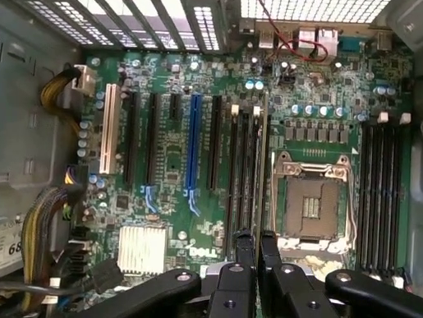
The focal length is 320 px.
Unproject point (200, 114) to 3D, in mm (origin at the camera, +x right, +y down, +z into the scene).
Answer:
(-10, -43, 312)

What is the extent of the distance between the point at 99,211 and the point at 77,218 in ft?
0.072

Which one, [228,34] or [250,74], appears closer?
[228,34]

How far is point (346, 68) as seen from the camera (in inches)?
11.93

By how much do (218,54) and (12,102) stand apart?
0.180m

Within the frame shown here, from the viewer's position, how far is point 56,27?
27.8 centimetres

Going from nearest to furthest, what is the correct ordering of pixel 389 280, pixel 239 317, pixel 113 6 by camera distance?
pixel 239 317, pixel 113 6, pixel 389 280

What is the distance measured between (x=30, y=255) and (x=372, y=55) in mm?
335

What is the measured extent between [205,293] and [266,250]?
4.0cm

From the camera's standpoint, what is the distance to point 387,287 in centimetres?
9.5

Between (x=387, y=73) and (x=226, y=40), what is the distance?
158mm

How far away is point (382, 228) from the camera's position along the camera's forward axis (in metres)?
0.291

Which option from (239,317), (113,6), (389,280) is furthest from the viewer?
(389,280)

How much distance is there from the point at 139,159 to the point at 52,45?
12.7 cm

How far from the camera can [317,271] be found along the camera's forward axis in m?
0.300

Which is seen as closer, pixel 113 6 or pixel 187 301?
pixel 187 301

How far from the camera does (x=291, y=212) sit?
11.92 inches

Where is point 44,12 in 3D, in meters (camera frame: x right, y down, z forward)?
(-0.128, -0.113, 0.251)

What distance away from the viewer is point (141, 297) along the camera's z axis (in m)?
0.091

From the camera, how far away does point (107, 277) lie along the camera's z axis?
0.270 metres

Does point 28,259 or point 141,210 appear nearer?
point 28,259

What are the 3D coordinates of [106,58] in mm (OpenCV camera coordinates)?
(-105, -101, 327)

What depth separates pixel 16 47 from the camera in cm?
24.4
